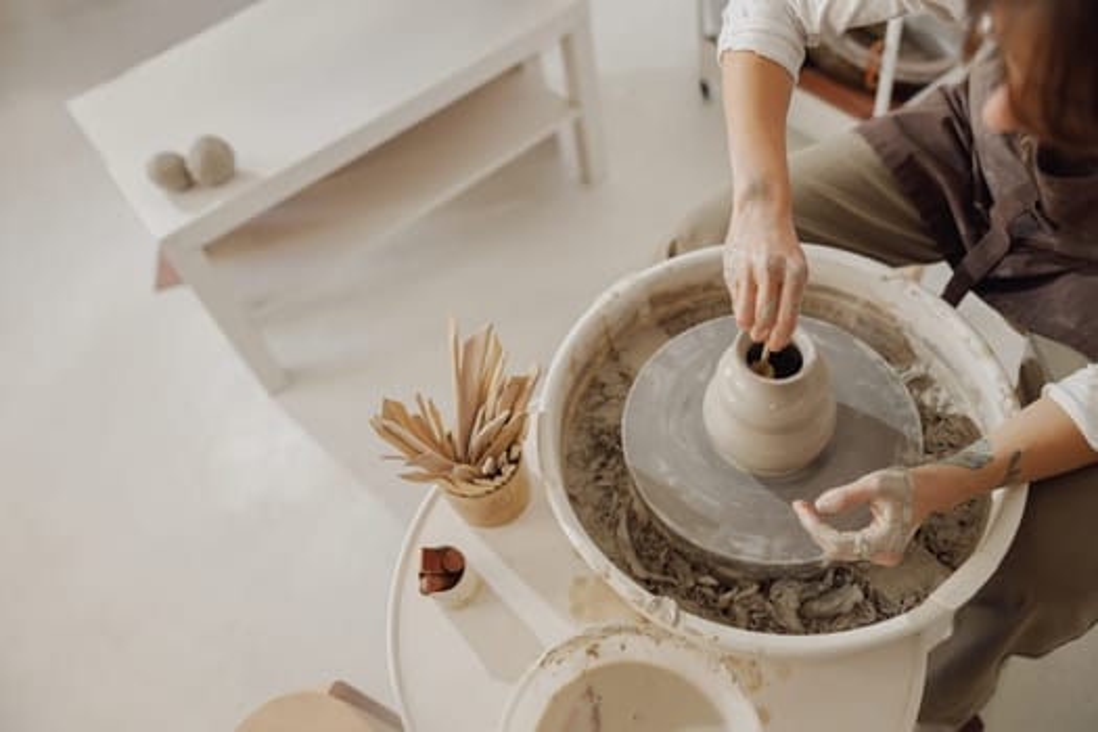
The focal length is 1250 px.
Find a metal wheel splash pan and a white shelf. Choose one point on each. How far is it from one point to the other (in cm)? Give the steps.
Metal wheel splash pan: pixel (852, 295), depth ≈ 138.4 cm
White shelf: pixel (383, 191), depth ≈ 195.8 cm
Offset in the image plane ≈ 62.8 cm
Depth offset = 195.8 − 138.4 = 57.4 cm
Straight-line distance = √(offset in the image plane² + depth offset²) = √(62.8² + 57.4²) = 85.1 cm
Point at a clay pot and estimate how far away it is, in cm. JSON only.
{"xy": [770, 406], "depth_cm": 119.4}
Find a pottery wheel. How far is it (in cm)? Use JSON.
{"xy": [741, 494], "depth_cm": 127.3}
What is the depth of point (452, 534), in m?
1.326
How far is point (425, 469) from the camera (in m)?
1.259
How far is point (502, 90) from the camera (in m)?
2.066
